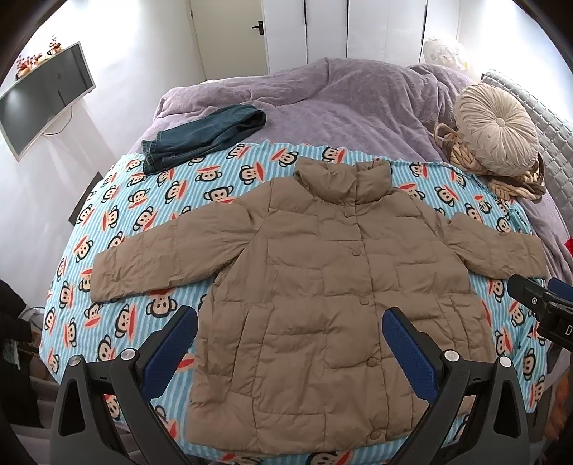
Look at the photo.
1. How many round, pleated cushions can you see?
Just one
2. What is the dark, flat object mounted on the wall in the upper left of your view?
A flat screen, likely a TV
3. Please determine how far apart the flat tan jacket at x=315, y=286 and pixel x=148, y=97 are.
approximately 224.0 centimetres
4. Guess how far the flat tan jacket at x=315, y=286 is from the lens.
approximately 36.9 centimetres
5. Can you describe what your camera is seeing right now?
A brown long-sleeved garment is spread out on a bed over a blue-striped blanket with a monkey print, with a folded dark garment, a round cushion and a rumpled grey cover behind it, and black gripper parts in the foreground.
6. Q: distance between pixel x=119, y=302 and pixel x=301, y=193?
approximately 48.7 centimetres
